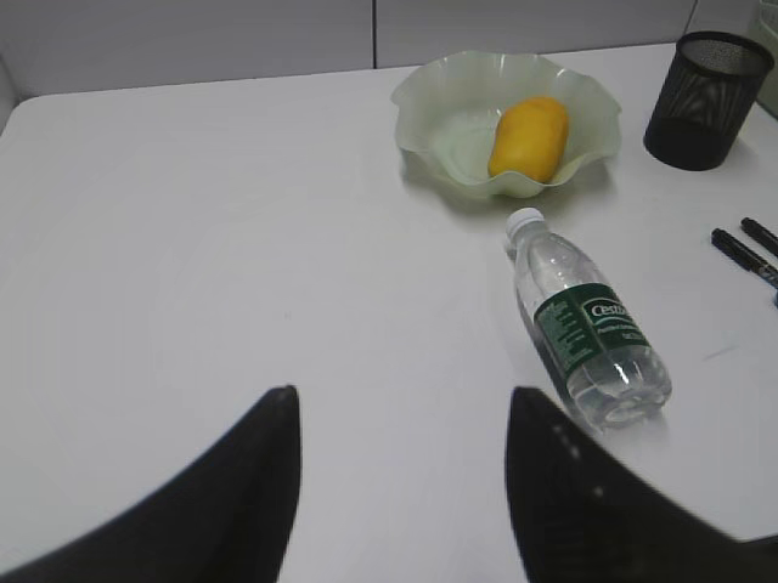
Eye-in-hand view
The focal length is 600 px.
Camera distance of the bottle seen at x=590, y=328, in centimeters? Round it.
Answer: 38
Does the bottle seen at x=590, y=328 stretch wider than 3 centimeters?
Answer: yes
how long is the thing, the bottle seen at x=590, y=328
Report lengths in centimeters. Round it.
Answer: 17
